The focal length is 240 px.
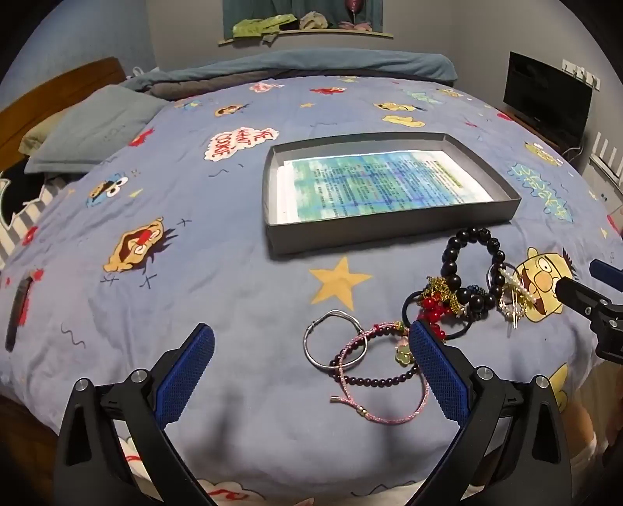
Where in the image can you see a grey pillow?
(94, 129)

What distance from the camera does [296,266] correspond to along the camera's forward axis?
0.693 feet

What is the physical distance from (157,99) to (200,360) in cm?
130.0

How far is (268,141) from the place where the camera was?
15.98 inches

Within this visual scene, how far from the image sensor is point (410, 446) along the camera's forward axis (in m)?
0.119

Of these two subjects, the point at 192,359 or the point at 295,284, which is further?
the point at 295,284

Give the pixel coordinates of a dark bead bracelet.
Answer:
(374,380)

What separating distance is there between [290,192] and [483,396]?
0.908 feet

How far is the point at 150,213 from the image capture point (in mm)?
294

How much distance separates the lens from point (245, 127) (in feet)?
1.558

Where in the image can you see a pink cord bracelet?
(382, 413)

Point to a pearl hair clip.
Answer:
(520, 286)

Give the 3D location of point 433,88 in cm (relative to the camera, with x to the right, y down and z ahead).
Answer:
(54.4, -75.0, 76.7)

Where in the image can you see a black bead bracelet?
(456,257)

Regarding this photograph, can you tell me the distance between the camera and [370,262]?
0.681ft

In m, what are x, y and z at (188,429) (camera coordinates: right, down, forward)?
(-0.094, 0.131, 0.130)

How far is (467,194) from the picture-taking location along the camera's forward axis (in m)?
0.261

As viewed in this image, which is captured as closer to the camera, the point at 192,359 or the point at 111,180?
the point at 192,359

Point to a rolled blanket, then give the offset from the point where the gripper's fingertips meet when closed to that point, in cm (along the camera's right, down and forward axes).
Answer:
(312, 64), offset (0.4, -97.9, 76.9)

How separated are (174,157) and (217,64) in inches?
35.96

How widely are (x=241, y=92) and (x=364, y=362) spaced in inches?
39.22

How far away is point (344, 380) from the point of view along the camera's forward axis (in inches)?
6.13

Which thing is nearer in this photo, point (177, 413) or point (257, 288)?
point (177, 413)
